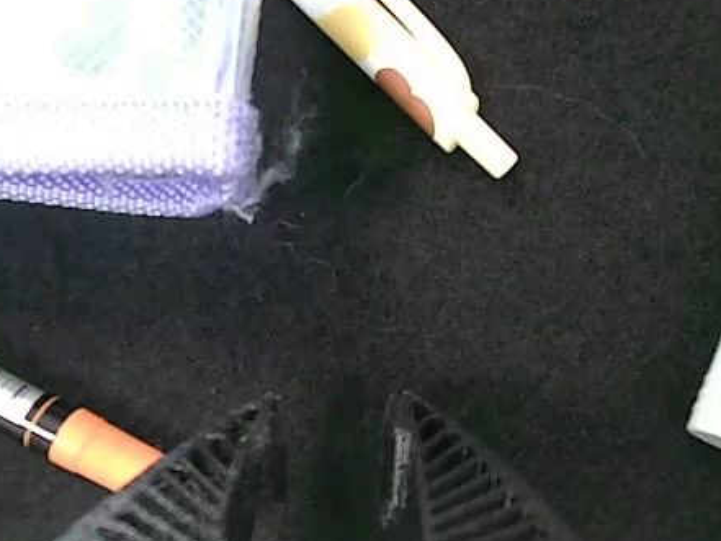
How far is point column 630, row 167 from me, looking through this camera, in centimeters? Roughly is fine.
15 cm
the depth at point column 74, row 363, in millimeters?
142 mm
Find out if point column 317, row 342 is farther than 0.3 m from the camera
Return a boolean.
false
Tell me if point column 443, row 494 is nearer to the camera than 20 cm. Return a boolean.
true
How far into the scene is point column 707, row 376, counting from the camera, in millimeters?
138 mm
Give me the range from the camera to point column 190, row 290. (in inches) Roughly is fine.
6 in
